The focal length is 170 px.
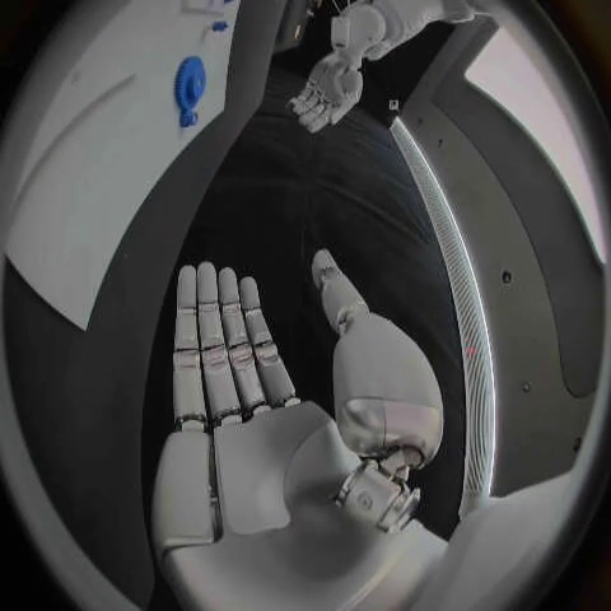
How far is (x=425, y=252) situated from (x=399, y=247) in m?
0.301

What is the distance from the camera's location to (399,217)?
3.510 ft

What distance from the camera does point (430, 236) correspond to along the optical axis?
1.132m

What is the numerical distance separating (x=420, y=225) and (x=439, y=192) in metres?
0.431

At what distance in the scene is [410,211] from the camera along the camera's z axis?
3.794ft

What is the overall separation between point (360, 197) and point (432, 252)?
2.136ft

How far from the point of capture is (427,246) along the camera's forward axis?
3.484ft

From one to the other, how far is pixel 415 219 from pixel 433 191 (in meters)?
0.453

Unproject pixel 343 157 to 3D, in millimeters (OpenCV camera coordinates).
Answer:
(335, -945, 1155)

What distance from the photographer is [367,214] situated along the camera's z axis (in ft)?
3.161

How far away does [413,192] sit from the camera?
1.310 m

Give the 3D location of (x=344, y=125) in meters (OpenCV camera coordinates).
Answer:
(0.471, -1.570, 1.446)

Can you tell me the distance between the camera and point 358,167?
1.159 metres

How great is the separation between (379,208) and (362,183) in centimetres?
20.3

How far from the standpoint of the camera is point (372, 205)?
1.015m

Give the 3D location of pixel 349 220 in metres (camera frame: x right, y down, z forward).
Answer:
(0.270, -0.375, 0.893)

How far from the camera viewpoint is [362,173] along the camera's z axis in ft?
3.724
